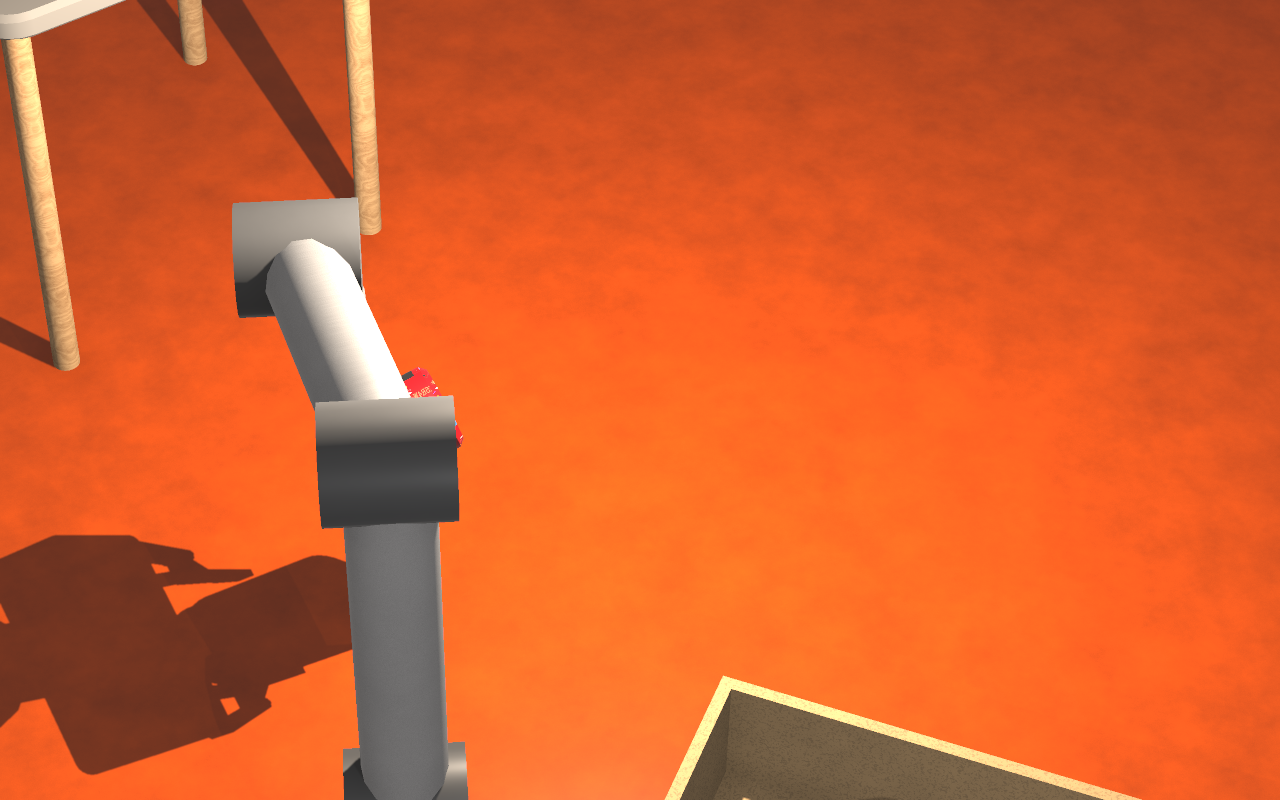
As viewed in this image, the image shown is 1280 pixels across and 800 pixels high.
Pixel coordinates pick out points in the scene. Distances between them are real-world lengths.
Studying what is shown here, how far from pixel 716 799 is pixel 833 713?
154 millimetres

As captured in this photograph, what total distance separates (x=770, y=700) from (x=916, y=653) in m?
0.25

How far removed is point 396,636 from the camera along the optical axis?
7.560 ft

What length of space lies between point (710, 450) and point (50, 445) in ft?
2.23

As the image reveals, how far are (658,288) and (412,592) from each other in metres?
0.99

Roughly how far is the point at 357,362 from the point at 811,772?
2.181 ft

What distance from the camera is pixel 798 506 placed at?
9.741 ft

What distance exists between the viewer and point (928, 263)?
3.24 metres

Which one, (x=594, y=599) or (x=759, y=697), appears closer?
(x=759, y=697)

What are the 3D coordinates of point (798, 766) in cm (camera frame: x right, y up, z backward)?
(14.5, -33.5, -267.3)

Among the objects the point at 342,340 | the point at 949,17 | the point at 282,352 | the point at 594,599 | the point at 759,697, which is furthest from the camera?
the point at 949,17

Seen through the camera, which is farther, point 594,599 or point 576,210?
point 576,210

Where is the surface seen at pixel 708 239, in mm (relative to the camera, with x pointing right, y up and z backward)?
(76, 179, -3267)

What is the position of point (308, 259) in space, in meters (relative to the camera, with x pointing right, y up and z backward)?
(-0.270, 0.115, -2.387)

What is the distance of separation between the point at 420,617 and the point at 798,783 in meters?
0.54

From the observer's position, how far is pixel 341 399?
2237 mm

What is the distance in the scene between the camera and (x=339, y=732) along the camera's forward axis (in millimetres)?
2744

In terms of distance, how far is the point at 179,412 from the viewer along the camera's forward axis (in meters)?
3.05

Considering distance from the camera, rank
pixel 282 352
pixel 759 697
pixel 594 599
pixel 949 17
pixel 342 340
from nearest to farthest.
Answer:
pixel 342 340, pixel 759 697, pixel 594 599, pixel 282 352, pixel 949 17

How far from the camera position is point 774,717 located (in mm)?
2639

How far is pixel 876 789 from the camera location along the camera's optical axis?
2.65m

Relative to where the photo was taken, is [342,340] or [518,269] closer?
[342,340]

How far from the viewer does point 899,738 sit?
259.7cm
